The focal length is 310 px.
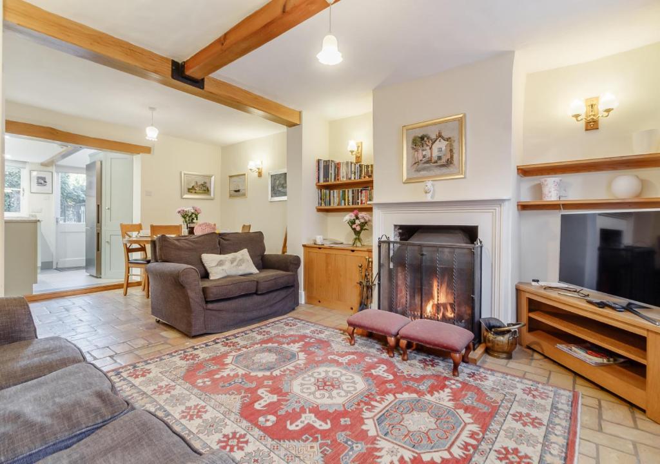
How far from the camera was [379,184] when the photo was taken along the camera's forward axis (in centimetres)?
351

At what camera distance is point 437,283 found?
2.93 m

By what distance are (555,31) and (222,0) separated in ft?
8.10

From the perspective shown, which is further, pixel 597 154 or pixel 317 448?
pixel 597 154

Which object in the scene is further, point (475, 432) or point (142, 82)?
point (142, 82)

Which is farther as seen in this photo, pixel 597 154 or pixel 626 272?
pixel 597 154

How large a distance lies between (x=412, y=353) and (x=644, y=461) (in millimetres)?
1386

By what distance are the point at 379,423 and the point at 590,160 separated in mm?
2568

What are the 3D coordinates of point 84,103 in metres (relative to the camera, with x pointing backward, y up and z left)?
(-4.04, 1.67, 3.19)

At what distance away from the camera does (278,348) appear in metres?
2.62

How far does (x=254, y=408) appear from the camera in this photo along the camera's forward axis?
5.86 ft

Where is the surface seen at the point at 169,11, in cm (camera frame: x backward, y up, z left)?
(-227, 161, 117)

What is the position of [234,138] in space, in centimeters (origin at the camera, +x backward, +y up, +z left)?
(-574, 172, 177)

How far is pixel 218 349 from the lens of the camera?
103 inches

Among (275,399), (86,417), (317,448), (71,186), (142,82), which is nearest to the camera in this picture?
(86,417)

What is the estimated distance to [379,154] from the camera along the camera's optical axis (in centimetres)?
349

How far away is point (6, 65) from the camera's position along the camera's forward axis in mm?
3061

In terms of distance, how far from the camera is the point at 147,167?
208 inches

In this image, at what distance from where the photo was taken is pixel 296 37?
2.54m

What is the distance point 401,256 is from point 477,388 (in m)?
1.41

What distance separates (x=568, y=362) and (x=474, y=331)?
658 millimetres

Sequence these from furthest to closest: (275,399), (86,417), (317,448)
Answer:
(275,399)
(317,448)
(86,417)

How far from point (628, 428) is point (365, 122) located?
12.4 feet
